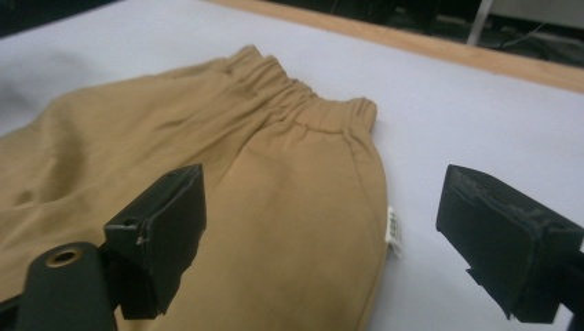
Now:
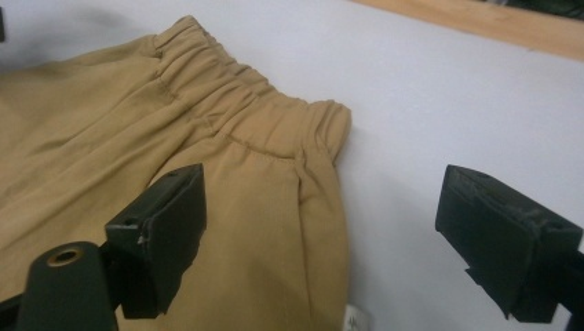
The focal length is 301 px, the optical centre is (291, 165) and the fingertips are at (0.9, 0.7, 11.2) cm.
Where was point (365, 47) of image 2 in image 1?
[378, 70]
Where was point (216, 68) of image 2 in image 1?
[282, 77]
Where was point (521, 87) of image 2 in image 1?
[490, 97]
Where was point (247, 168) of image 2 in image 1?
[307, 141]
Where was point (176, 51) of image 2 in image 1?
[254, 65]
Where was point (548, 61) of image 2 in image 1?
[507, 81]
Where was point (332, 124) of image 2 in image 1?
[366, 111]
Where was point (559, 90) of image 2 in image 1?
[516, 98]
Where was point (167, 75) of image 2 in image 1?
[251, 79]
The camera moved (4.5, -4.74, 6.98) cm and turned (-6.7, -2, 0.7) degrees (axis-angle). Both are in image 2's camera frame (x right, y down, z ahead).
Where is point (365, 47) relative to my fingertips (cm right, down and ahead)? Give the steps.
Same point in image 1: (378, 70)
Lens distortion: small
Without the rotation = (378, 70) rotated by (6.7, 2, -0.7) degrees = (392, 27)
Shift in x = 392 - 365 = 27 px
Pixels from centre = 392 - 291 = 101 px
Depth = (focal length * move right - pixels from centre * move ahead) / shift = (301 * 4.5 - 101 * 6.98) / 27 = (1354.5 - 704.98) / 27 = 649.52 / 27 = 24.1 cm
Right of the camera = (x - centre x) * depth / focal length = (365 - 291) * 24.1 / 301 = 5.9 cm
Down from the camera = (y - centre y) * depth / focal length = (47 - 165) * 24.1 / 301 = -9.4 cm
Offset = (right, down, depth) - fingertips = (5.9, -9.4, 24.1) - (0.9, 0.7, 11.2) = (5.0, -10.1, 12.9) cm
Would closing now pinch that exact spot? no
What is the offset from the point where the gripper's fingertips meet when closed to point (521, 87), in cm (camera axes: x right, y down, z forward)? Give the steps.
Same point in image 1: (490, 97)
Lens distortion: small
Without the rotation = (490, 97) rotated by (6.7, 2, -0.7) degrees = (512, 54)
Shift in y = 54 - 87 = -33 px
Pixels from centre = 54 - 165 = -111 px
Depth = (focal length * move down - pixels from centre * move ahead) / shift = (301 * (-4.74) - (-111) * 6.98) / (-33) = (-1426.74 - (-774.78)) / (-33) = -651.96 / (-33) = 19.8 cm
Right of the camera: about 15.3 cm
Down from the camera: about -5.2 cm
Offset = (right, down, depth) - fingertips = (15.3, -5.2, 19.8) - (0.9, 0.7, 11.2) = (14.4, -5.9, 8.6) cm
Would closing now pinch that exact spot? no
